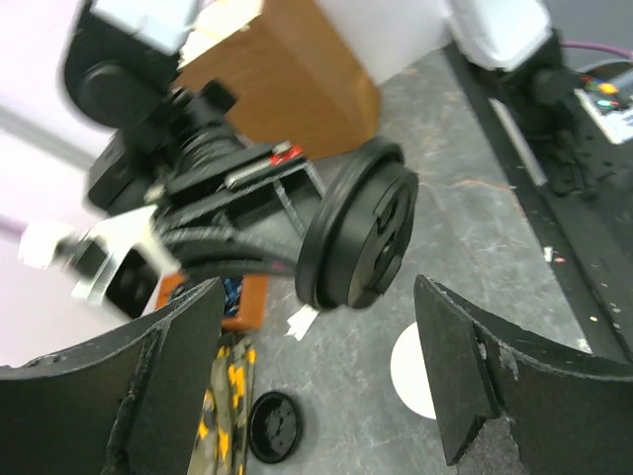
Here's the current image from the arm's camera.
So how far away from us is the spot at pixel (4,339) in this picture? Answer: Looks like 59.7 cm.
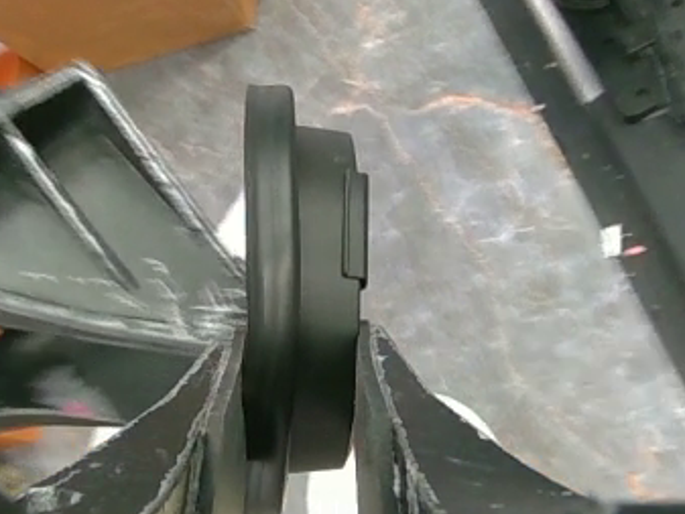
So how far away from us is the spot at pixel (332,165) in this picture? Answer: Looks like 15.4 cm.
